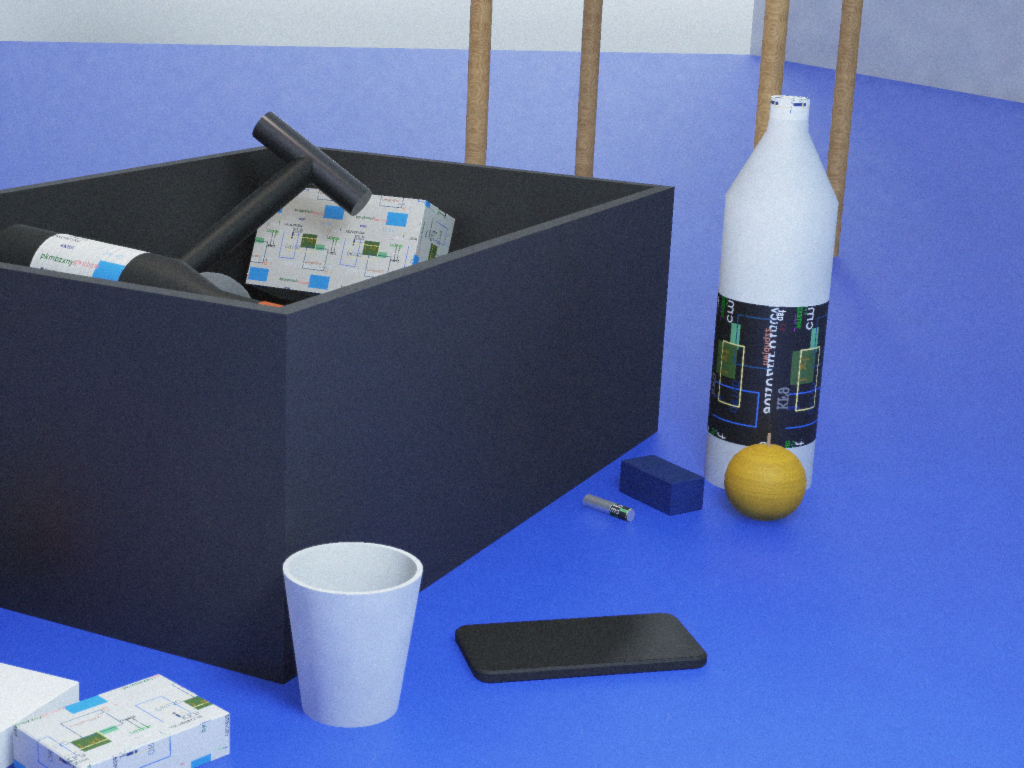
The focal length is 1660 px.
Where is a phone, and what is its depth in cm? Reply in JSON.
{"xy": [578, 647], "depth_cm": 101.0}
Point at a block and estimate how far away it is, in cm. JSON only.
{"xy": [661, 485], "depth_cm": 127.2}
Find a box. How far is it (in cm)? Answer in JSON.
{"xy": [343, 243], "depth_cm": 146.5}
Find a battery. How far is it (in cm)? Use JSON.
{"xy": [609, 508], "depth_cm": 125.9}
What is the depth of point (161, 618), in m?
0.992
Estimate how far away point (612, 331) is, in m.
1.347
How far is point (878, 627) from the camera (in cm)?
108.1
